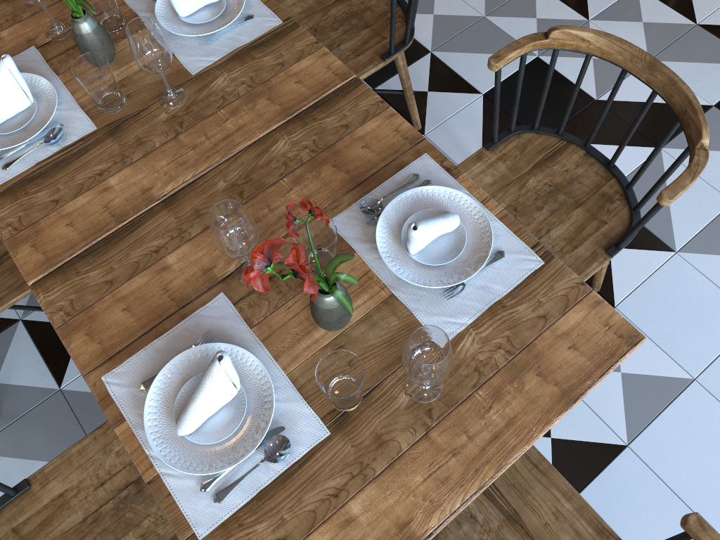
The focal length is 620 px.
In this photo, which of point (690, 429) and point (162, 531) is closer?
point (162, 531)

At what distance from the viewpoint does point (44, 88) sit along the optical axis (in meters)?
1.49

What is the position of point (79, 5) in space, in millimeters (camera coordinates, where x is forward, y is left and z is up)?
(1335, 600, 510)

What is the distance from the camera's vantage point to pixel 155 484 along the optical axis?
106 cm

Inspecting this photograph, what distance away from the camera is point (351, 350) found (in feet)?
3.79

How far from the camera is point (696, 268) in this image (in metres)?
2.03

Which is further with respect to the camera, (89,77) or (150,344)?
(89,77)

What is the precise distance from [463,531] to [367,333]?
1.52 ft

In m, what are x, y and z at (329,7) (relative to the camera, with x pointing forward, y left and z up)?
(2.01, 0.10, 0.76)

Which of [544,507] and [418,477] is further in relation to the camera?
[544,507]

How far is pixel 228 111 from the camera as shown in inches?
56.8

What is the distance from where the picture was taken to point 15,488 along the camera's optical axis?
1.34 m

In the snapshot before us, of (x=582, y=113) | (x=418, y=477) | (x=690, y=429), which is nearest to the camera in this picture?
(x=418, y=477)

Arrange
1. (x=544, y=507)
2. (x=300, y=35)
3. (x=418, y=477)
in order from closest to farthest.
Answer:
(x=418, y=477), (x=544, y=507), (x=300, y=35)

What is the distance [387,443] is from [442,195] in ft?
1.68

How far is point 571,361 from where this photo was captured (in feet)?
3.69

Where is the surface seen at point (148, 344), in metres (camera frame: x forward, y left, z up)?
(1.18, 0.40, -0.19)

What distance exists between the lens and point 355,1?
2.01 m

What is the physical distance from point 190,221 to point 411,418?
0.61 metres

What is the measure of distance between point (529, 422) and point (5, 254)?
1.36 m

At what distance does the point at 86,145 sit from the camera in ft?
4.65

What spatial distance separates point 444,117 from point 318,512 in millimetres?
1676

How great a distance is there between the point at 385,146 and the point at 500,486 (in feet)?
2.50
